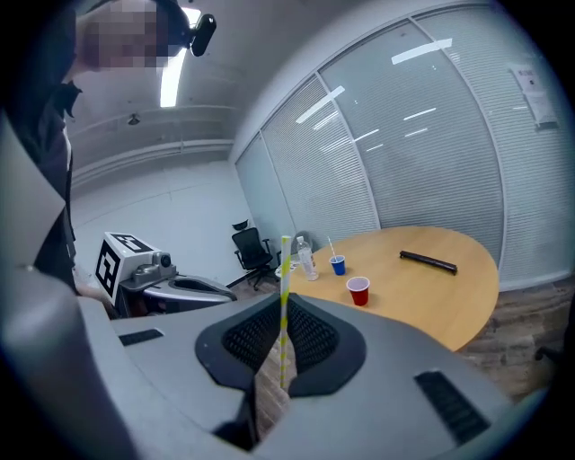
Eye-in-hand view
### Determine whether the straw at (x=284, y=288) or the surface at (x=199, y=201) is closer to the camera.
the straw at (x=284, y=288)

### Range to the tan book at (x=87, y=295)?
not found

